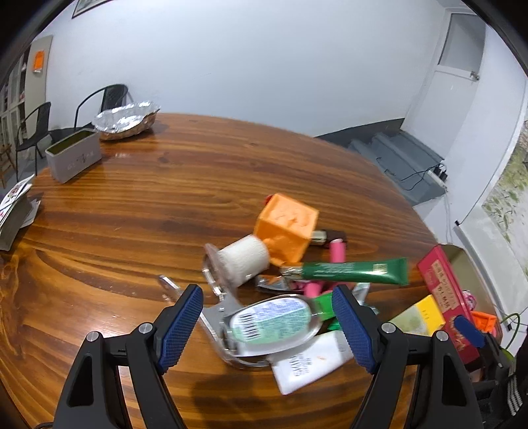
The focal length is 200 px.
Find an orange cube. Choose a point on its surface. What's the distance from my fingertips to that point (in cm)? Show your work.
Where the fingertips would meet: at (266, 285), depth ≈ 13.1 cm
Orange cube: at (286, 222), depth ≈ 19.9 cm
Forward = object depth - fingertip depth = 19.9 - 13.1 = 6.8 cm
Right of the fingertips ≈ 2.0 cm
Down from the fingertips ≈ -4.5 cm
Total distance = √(forward² + right² + down²) = √(6.8² + 2.0² + (-4.5)²) = 8.4 cm
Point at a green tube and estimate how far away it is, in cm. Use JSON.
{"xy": [391, 271], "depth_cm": 15.1}
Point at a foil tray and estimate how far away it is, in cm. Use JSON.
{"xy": [114, 128], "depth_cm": 31.3}
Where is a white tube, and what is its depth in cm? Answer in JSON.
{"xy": [297, 367], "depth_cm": 14.3}
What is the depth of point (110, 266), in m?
0.163
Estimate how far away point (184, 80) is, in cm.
128.0
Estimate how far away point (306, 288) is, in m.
0.194
